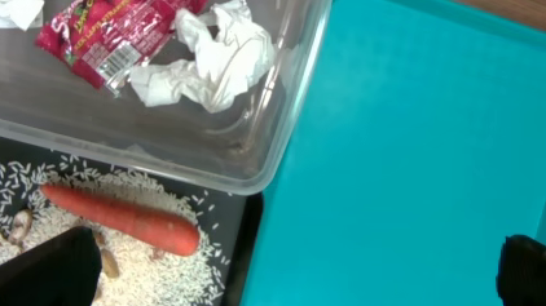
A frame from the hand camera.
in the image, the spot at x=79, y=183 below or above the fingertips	above
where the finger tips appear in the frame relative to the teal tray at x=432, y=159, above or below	below
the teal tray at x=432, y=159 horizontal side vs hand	right
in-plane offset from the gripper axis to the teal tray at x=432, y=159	5.0 in right, 6.1 in down
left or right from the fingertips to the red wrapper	left
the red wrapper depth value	12.7 in
